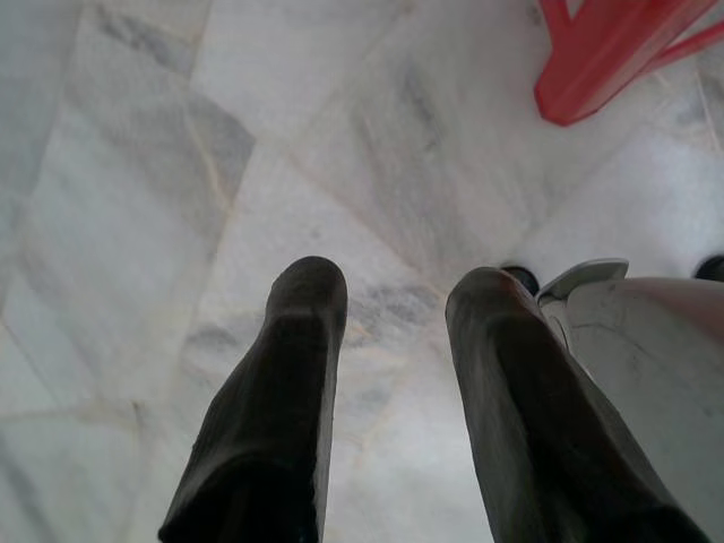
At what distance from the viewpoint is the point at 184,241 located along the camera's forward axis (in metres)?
0.702

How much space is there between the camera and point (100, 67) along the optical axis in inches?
27.22

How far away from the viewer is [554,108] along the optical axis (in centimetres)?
53.2

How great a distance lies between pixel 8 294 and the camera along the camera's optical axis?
2.655 feet

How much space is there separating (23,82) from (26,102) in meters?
0.031

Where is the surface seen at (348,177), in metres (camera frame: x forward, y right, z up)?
(0.636, -0.026, 0.135)

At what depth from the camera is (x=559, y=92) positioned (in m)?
0.500

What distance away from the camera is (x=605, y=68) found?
1.356 ft

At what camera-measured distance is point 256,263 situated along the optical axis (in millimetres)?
682

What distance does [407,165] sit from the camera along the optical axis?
618 millimetres

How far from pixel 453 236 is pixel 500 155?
12.1 centimetres

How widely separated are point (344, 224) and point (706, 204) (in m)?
0.455

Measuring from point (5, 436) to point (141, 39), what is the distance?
2.500 feet

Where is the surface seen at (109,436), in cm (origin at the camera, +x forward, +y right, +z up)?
(80.8, -45.8, -28.4)

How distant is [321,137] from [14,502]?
35.75 inches

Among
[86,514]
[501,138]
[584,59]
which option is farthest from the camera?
[86,514]

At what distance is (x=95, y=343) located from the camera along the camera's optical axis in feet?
2.551

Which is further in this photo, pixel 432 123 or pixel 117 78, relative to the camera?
pixel 117 78

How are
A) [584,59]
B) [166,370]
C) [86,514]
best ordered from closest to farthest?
1. [584,59]
2. [166,370]
3. [86,514]

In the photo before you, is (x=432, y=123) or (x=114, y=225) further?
(x=114, y=225)

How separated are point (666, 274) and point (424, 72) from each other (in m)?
0.401

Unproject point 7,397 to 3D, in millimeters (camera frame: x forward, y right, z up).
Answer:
(846, -668, -226)

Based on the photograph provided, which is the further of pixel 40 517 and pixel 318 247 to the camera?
pixel 40 517
